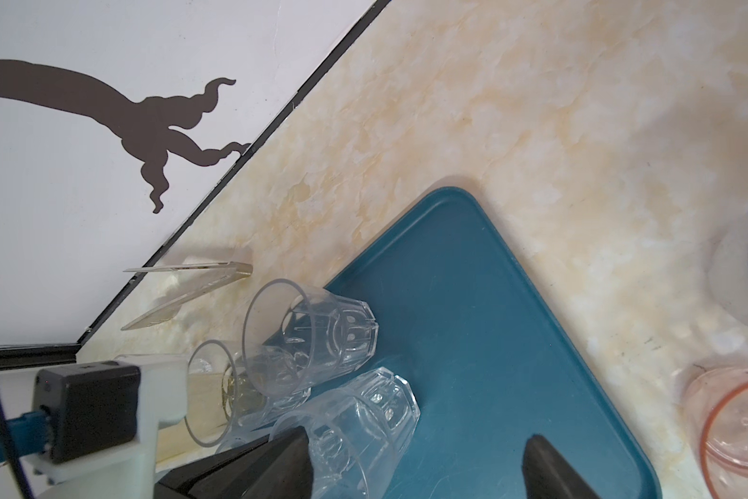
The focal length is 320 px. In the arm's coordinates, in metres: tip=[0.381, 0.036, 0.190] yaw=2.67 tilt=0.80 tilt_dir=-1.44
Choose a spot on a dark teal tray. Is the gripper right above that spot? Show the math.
Dark teal tray: pixel (472, 336)
Going straight down, the gripper lands at: (527, 378)
Offset right in the image ~ -0.042 m
Offset up in the image ~ 0.029 m
Image right, in the arm's axes = (cos(yaw), sin(yaw)) = (cos(2.67), sin(2.67)) = (-0.891, 0.454)
Image up, in the arm's axes = (-sin(yaw), cos(yaw)) = (-0.454, -0.891)
Move = offset right * image right + offset up * image up = -0.042 * (-0.891, 0.454) + 0.029 * (-0.454, -0.891) = (0.024, -0.045) m
Goal = tip + move = (0.381, 0.036) + (0.024, -0.045) = (0.405, -0.009) m
Length of the move = sqrt(0.024**2 + (-0.045)**2) = 0.051 m
Lined up (within 0.02 m)? 0.051 >= 0.02, so no
